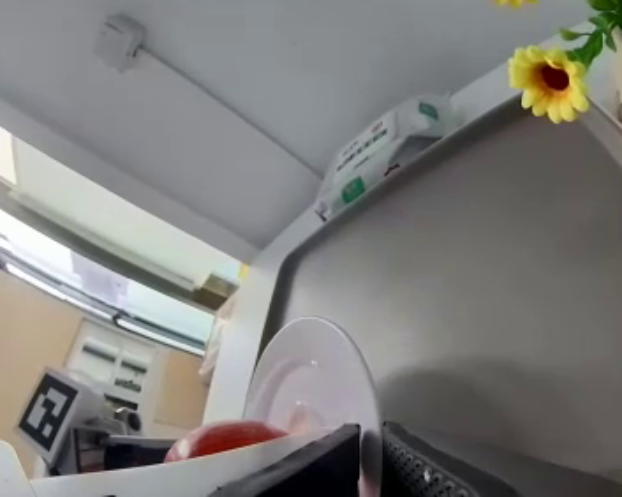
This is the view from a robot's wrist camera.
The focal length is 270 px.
Comparing the plate @ x=314, y=379 and pixel x=203, y=325, the smaller distance from the camera belongs to the plate @ x=314, y=379.
Of pixel x=318, y=376 and pixel x=339, y=131, the one with the larger depth is pixel x=339, y=131.
From the viewpoint of this photo, pixel x=386, y=374 is 16.7 centimeters away.
